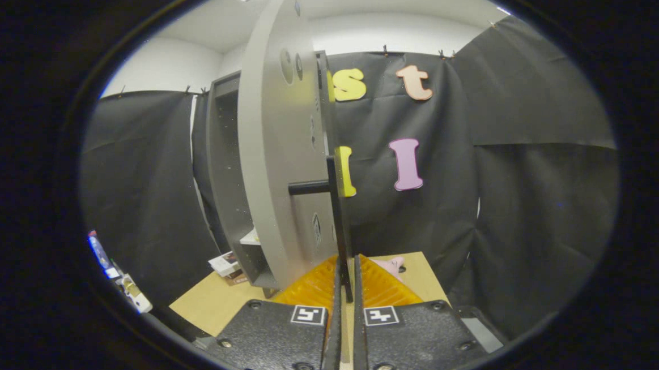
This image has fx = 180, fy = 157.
the depth at the point at (480, 215)? Answer in centimetres. Roughly is fine. Use a full sentence.
The point at (480, 215) has a depth from the camera of 73 cm.
how far away is the point at (442, 155) from the camera in this shot
Answer in centimetres. Roughly is fine. Use a full sentence.
The camera sees the point at (442, 155) at a depth of 83 cm.
How far away from the viewer does the point at (212, 214) sit? Answer in centimetres. Roughly is fine. Use a full sentence.
The point at (212, 214) lies at roughly 106 cm from the camera.
Say which is more distant from the camera: the point at (233, 180) or the point at (374, 206). Use a full sentence.
Measured from the camera, the farther of the point at (233, 180) and the point at (374, 206) is the point at (374, 206).
What's the camera depth reading for the point at (441, 216)? Answer in centimetres. Roughly is fine. Use a full sentence.
Judging by eye, the point at (441, 216) is 87 cm from the camera.
How far away does the point at (443, 73) sit from the point where this was shot? Answer in centimetres. Roughly is fine. Use a full sentence.
From the viewpoint of this photo, the point at (443, 73) is 70 cm away.
Estimate how far the point at (443, 73) lies from the point at (212, 214) in the physical scene. Answer in centimetres. Roughly is fine. Use a full sentence.
The straight-line distance between the point at (212, 214) and the point at (443, 73) is 179 cm.
